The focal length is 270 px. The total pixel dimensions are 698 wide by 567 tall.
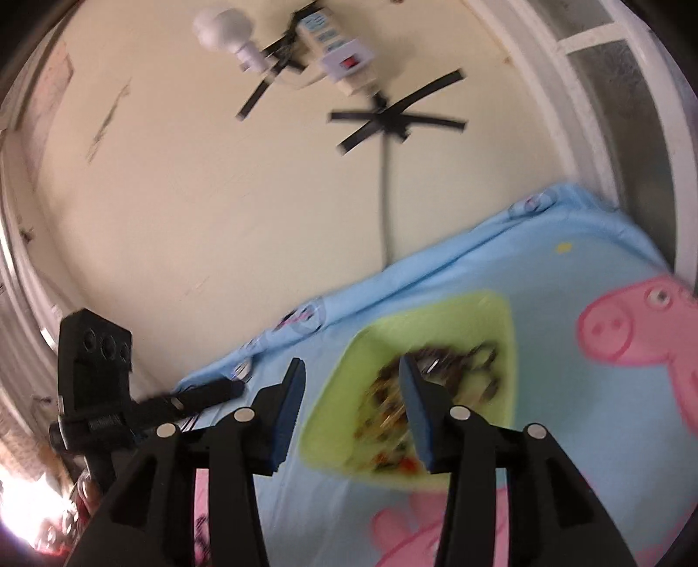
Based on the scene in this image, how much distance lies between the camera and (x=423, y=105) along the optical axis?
311 millimetres

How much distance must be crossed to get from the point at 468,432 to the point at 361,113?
0.408 m

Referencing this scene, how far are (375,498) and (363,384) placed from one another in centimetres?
12.4

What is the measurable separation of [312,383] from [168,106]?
0.575m

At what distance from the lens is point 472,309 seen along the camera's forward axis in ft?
0.742

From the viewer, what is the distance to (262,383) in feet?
1.486

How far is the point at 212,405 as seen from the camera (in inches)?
5.60

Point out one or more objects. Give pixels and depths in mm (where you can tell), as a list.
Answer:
- jewelry [452, 369]: 222 mm
- green tray [501, 322]
- white bulb [222, 26]
- sheet [567, 271]: 226 mm
- power strip [338, 52]
- cream wall [196, 196]: 420 mm

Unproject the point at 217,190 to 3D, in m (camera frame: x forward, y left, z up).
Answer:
(0.412, 0.240, 0.192)

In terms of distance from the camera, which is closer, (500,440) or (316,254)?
(500,440)

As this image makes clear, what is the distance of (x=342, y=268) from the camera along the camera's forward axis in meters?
0.463

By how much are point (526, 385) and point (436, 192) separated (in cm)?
31.1

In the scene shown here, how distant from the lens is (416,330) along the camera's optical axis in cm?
27.2

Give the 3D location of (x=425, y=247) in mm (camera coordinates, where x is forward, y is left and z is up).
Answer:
(424, -124, 83)

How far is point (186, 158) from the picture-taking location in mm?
383

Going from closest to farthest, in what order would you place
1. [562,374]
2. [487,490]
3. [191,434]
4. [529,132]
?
1. [487,490]
2. [191,434]
3. [562,374]
4. [529,132]

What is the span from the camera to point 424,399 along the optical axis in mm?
84

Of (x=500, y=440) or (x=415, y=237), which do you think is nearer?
(x=500, y=440)
